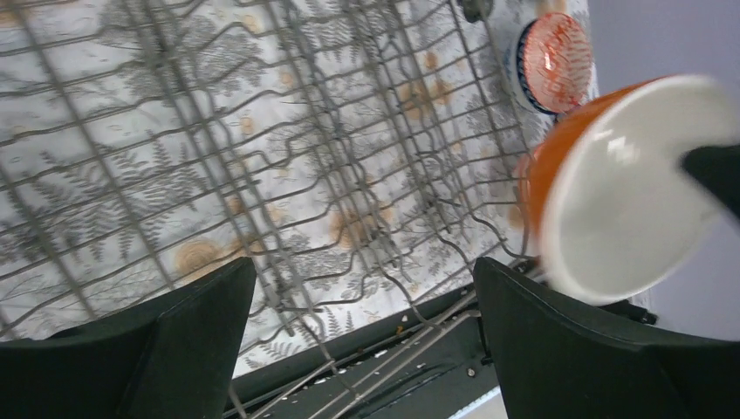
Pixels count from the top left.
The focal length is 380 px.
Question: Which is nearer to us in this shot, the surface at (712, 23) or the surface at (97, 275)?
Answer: Looks like the surface at (97, 275).

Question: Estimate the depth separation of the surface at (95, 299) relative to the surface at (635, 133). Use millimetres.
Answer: About 99 millimeters further away.

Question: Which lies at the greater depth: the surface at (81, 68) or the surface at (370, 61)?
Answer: Farther: the surface at (370, 61)

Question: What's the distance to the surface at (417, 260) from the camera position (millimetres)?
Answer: Estimated at 442 millimeters.

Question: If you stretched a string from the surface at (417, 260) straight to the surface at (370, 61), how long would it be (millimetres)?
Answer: About 230 millimeters apart.

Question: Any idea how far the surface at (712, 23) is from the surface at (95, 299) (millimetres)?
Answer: My estimate is 819 millimeters.

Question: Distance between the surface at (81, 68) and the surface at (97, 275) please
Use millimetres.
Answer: 163 millimeters or so.

